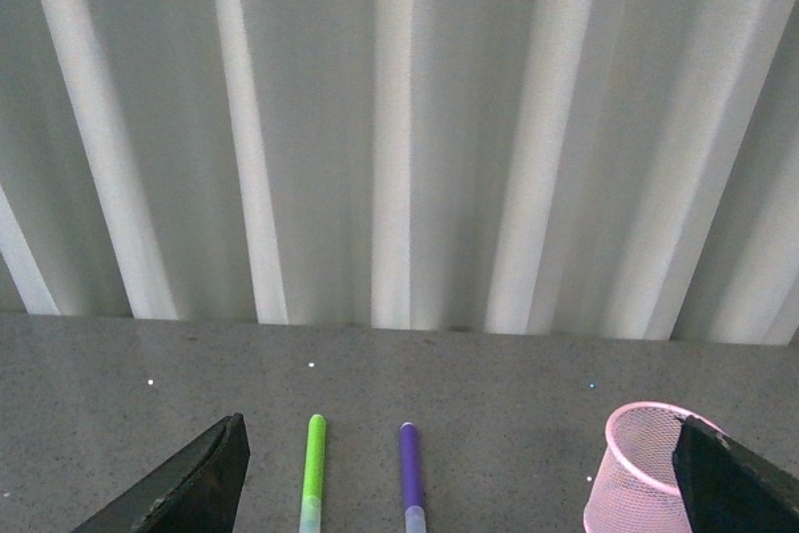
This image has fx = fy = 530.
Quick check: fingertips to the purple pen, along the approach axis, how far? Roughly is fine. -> The forward offset of the purple pen from the gripper's fingertips along the gripper's pointing direction is 23 centimeters.
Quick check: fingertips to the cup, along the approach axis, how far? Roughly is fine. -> The forward offset of the cup from the gripper's fingertips along the gripper's pointing direction is 17 centimeters.
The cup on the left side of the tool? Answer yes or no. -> No.
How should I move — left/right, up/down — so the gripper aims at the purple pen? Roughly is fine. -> The sideways and vertical offset from the gripper's axis to the purple pen is 1 centimeter to the left and 26 centimeters down.
